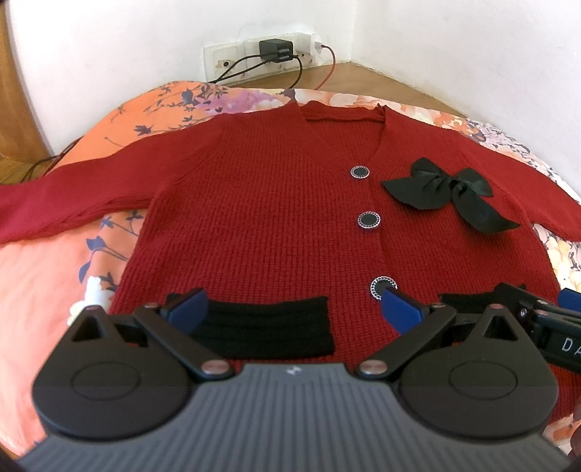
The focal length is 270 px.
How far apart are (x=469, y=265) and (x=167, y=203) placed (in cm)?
29.5

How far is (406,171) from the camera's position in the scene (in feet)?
0.990

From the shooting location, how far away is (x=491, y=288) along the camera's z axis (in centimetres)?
19.7

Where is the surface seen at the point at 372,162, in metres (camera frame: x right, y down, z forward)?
(0.092, -0.075, 0.308)

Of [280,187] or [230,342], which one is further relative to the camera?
[280,187]

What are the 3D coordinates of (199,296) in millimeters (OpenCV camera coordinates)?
(-47, 35, 123)

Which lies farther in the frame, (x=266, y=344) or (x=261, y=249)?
(x=261, y=249)

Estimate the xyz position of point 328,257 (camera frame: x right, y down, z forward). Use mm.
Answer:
(27, 26, 218)

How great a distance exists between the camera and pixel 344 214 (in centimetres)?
24.9

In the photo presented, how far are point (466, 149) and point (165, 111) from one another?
0.474 meters

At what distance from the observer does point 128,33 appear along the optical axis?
0.953 ft

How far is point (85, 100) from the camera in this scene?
0.313 meters

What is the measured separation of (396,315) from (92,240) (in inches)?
11.05

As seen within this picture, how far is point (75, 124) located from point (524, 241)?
0.672 m

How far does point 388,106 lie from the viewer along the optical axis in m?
0.421

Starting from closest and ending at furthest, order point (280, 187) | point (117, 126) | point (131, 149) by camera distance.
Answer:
1. point (280, 187)
2. point (131, 149)
3. point (117, 126)

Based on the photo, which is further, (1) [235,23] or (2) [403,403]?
(1) [235,23]

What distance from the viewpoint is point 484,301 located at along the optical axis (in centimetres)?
18.6

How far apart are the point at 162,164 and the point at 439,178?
12.98 inches

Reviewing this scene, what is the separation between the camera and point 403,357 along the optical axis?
0.206ft

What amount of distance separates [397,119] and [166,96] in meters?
0.374

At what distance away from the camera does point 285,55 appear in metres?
0.435

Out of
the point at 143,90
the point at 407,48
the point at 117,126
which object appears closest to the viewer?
the point at 117,126
